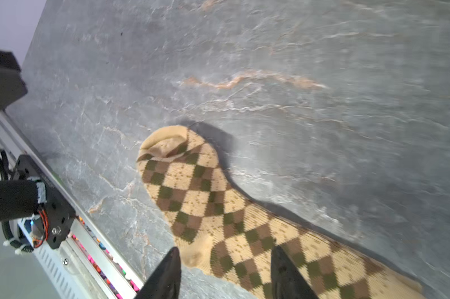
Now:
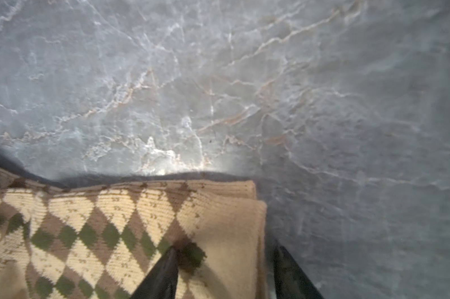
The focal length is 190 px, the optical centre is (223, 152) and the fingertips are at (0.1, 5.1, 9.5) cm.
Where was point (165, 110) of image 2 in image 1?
[341, 196]
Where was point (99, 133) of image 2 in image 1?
[286, 190]
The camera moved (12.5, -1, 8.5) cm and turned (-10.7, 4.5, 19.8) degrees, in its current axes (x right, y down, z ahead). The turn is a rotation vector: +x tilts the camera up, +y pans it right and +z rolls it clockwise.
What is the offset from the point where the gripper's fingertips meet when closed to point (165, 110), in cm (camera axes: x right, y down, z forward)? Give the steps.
Match in image 1: (341, 196)
Lens distortion: small
With the camera's turn undone = (341, 196) rotated by (10.7, -4.5, -19.8) degrees = (322, 122)
Shift in x = 322 - 165 = 157 px
Pixels from centre = 322 - 223 = 99 px
Depth = (focal length * move right - pixels from centre * move ahead) / shift = (190 * 12.5 - 99 * 8.5) / 157 = (2375 - 841.5) / 157 = 1533.5 / 157 = 9.8 cm
Right of the camera ≈ -3.0 cm
Down from the camera ≈ -2.0 cm
Offset = (right, down, depth) - fingertips = (-3.0, -2.0, 9.8) - (0.1, 5.1, 9.5) = (-3.1, -7.1, 0.3) cm
Would the fingertips close on that exact spot? no
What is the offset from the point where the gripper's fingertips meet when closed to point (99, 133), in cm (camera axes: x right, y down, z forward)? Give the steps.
Match in image 1: (286, 190)
Lens distortion: small
With the camera's turn undone = (286, 190) rotated by (10.7, -4.5, -19.8) degrees = (272, 134)
Shift in x = 272 - 99 = 173 px
Pixels from centre = 272 - 223 = 49 px
Depth = (focal length * move right - pixels from centre * move ahead) / shift = (190 * 12.5 - 49 * 8.5) / 173 = (2375 - 416.5) / 173 = 1958.5 / 173 = 11.3 cm
Right of the camera = (x - centre x) * depth / focal length = (99 - 223) * 11.3 / 190 = -7.4 cm
Down from the camera = (y - centre y) * depth / focal length = (133 - 152) * 11.3 / 190 = -1.1 cm
Offset = (right, down, depth) - fingertips = (-7.4, -1.1, 11.3) - (0.1, 5.1, 9.5) = (-7.5, -6.2, 1.8) cm
Would the fingertips close on that exact spot? no
